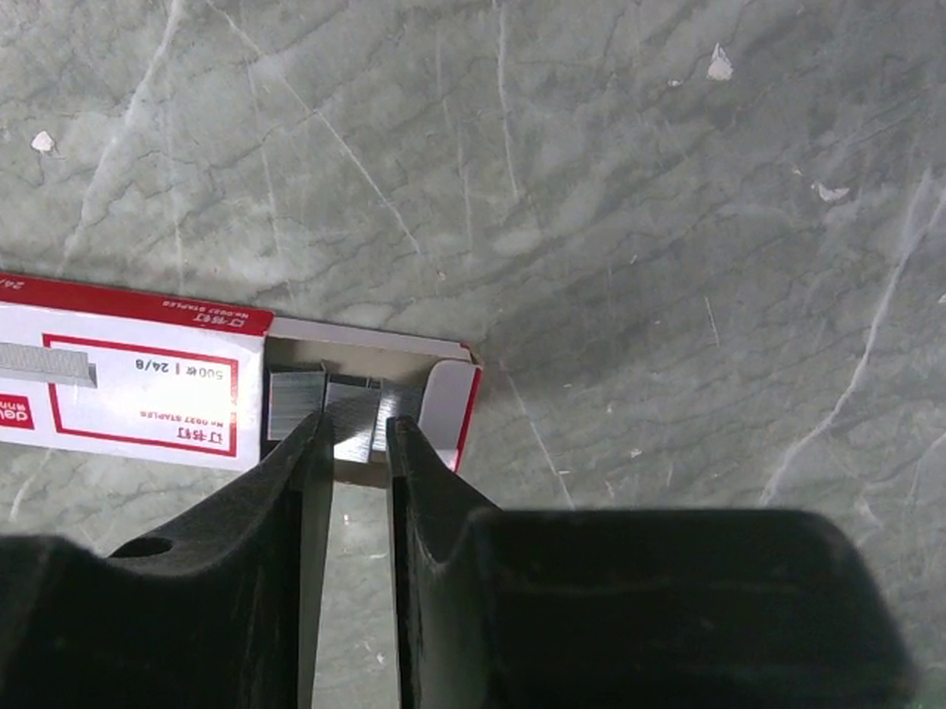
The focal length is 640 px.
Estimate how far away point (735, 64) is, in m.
0.118
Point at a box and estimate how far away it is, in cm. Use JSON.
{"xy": [104, 370], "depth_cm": 14.1}
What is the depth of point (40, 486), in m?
0.174
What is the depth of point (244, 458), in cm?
15.1
